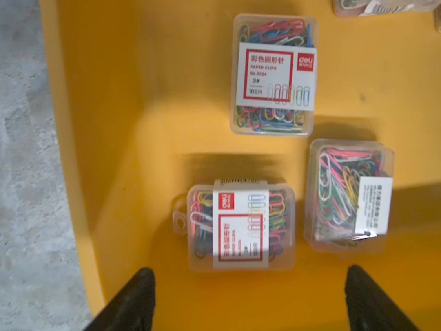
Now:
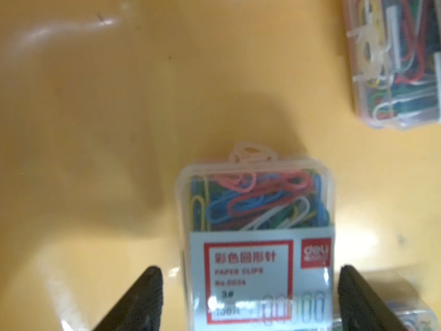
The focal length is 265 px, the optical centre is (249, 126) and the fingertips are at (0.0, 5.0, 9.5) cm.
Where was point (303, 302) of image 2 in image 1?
[297, 92]
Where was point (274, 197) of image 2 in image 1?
[285, 32]
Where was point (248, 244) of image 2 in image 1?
[269, 52]
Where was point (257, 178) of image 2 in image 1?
[276, 21]
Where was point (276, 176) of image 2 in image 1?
[286, 20]
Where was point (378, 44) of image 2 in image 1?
out of view
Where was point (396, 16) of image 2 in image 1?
out of view
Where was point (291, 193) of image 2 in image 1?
[294, 30]
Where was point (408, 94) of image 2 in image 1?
out of view
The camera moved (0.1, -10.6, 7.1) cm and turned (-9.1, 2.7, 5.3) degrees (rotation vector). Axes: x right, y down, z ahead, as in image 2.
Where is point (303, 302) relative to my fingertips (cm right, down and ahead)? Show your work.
Same point in image 1: (297, 92)
Lens distortion: small
Without the rotation = (297, 92) rotated by (9.1, -2.7, -5.3) degrees = (280, 45)
Disparity in y = 45 - 302 = -257 px
Pixels from centre = 45 - 126 = -81 px
Depth = (focal length × move down - pixels from centre × move ahead) / disparity = (265 × (-10.6) - (-81) × 7.1) / (-257) = (-2809 - (-575.1)) / (-257) = -2233.9 / (-257) = 8.7 cm
Right of the camera ≈ 1.8 cm
Down from the camera ≈ 5.5 cm
From the fingertips = (right, down, depth) - fingertips = (1.8, 5.5, 8.7) - (0.0, 5.0, 9.5) = (1.8, 0.5, -0.8) cm
Is that point where the fingertips would close? yes
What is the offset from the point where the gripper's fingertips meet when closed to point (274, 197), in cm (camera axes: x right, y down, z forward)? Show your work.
Same point in image 1: (285, 32)
Lens distortion: small
Without the rotation = (285, 32) rotated by (9.1, -2.7, -5.3) degrees = (263, -21)
Disparity in y = -21 - 197 = -218 px
Pixels from centre = -21 - 126 = -147 px
Depth = (focal length × move down - pixels from centre × move ahead) / disparity = (265 × (-10.6) - (-147) × 7.1) / (-218) = (-2809 - (-1043.7)) / (-218) = -1765.3 / (-218) = 8.1 cm
Right of the camera ≈ 0.8 cm
Down from the camera ≈ 2.0 cm
From the fingertips = (right, down, depth) - fingertips = (0.8, 2.0, 8.1) - (0.0, 5.0, 9.5) = (0.8, -3.0, -1.4) cm
Is that point where the fingertips would close? no
